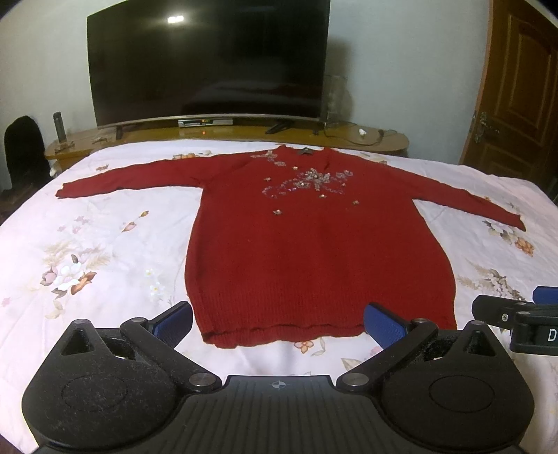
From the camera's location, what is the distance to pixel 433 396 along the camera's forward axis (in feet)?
0.156

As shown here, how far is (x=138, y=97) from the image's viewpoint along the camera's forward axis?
0.992 metres

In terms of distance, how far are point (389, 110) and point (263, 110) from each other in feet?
2.332

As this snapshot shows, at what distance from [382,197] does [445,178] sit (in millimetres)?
311

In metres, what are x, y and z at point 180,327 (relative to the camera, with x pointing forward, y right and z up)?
(0.124, -0.047, -0.043)

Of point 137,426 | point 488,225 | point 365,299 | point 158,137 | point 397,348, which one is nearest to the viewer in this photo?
point 137,426

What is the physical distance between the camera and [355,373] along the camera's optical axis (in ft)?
0.212

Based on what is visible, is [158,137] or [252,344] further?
[158,137]

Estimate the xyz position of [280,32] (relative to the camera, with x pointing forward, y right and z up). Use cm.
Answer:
(82.2, 2.7, 84.4)

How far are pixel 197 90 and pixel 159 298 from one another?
102.4cm

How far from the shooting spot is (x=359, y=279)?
0.350m

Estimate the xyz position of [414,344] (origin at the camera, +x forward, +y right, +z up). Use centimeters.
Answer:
(7.8, 4.9, -3.6)

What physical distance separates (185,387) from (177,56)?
1.237 metres

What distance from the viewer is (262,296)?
31.8 centimetres

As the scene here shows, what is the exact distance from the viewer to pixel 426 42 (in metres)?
0.918

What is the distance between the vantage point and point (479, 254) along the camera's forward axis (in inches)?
16.26

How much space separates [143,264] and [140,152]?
46.1cm

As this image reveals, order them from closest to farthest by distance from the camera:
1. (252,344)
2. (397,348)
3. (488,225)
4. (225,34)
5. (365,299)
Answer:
(397,348) < (252,344) < (365,299) < (488,225) < (225,34)

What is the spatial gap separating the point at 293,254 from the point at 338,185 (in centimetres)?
24.9

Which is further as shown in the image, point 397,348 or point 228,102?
point 228,102

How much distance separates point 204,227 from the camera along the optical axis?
0.412m

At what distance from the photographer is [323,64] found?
35.75 inches

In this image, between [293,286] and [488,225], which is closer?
[293,286]
